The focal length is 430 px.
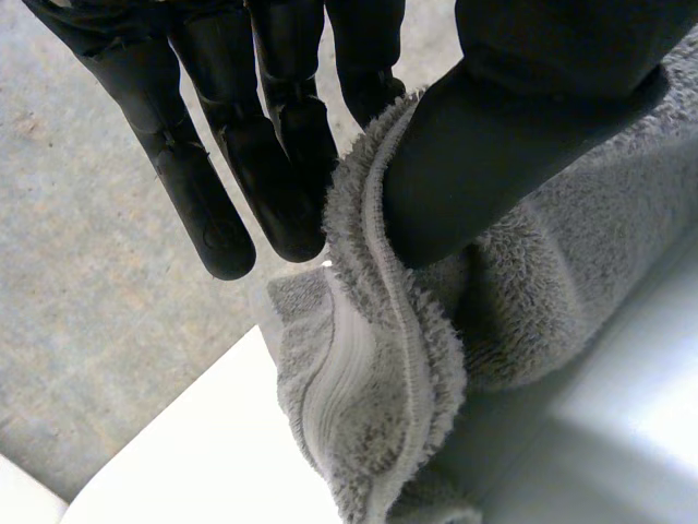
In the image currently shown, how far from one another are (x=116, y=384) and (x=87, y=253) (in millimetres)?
193

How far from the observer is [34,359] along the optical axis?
0.583 metres

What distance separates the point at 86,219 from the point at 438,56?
0.629 meters

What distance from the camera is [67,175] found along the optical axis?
0.583m

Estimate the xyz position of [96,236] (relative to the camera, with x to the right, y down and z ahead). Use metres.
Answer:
(-0.357, -0.041, 0.599)

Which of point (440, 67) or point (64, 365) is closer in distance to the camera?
point (64, 365)

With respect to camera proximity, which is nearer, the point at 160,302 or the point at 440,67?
the point at 160,302

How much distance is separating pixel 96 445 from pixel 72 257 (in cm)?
27.4

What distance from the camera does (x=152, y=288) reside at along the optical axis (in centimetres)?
62.6

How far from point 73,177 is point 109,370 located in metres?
0.277

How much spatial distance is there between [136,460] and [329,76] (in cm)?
64.1

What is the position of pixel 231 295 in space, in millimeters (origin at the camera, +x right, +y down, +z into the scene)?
(-183, 46, 664)

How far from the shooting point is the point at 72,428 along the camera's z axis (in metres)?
0.603

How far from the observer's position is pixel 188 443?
56.5 centimetres

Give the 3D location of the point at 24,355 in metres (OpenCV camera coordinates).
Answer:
(-0.445, 0.123, 0.579)

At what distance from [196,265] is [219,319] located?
0.089 metres

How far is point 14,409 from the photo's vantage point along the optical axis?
0.580 m

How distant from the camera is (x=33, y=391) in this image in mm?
585

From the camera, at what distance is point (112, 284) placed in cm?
60.9

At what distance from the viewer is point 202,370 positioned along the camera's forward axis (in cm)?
65.5
